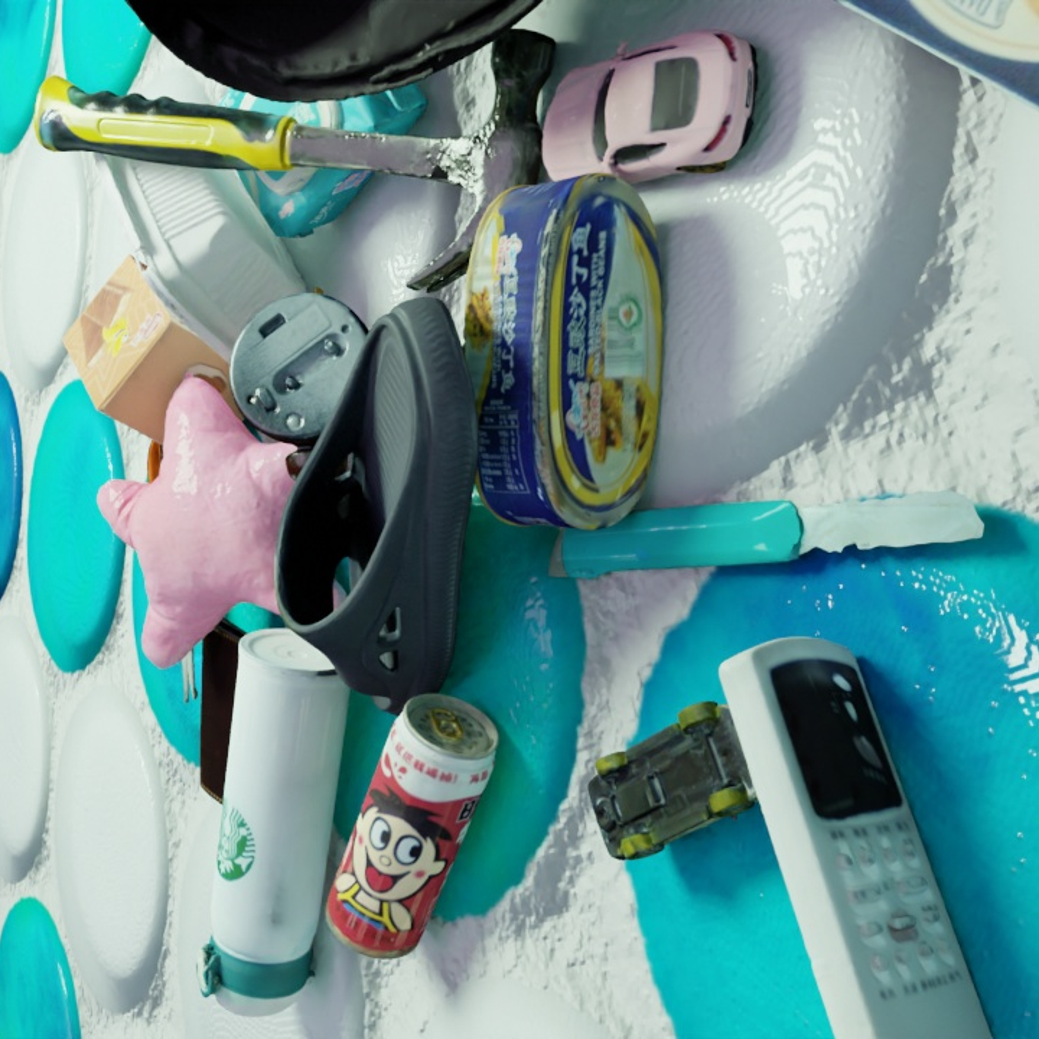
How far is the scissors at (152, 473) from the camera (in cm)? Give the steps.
Edges: (152, 441), (192, 700)
Real span across the line of sight ≈ 18.6 cm
Apparent span = √((192 − 152)² + (700 − 441)²) = 262 px
Focal length ≈ 1320 px
Depth = focal length × real span / apparent span = 1320 × 18.6 / 262 = 93.7 cm
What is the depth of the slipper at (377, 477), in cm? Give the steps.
Edges: (430, 295), (379, 704)
Real span across the line of sight ≈ 19.7 cm
Apparent span = √((430 − 379)² + (704 − 295)²) = 412 px
Depth = focal length × real span / apparent span = 1320 × 19.7 / 412 = 63.1 cm
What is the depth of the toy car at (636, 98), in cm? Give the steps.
Edges: (542, 125), (756, 94)
Real span across the line of sight ≈ 9.0 cm
Apparent span = √((756 − 542)² + (125 − 94)²) = 216 px
Depth = focal length × real span / apparent span = 1320 × 9.0 / 216 = 55.0 cm
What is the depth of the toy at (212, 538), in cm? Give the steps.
Edges: (184, 377), (184, 658)
Real span across the line of sight ≈ 17.1 cm
Apparent span = 658 − 377 = 281 px
Depth = focal length × real span / apparent span = 1320 × 17.1 / 281 = 80.3 cm
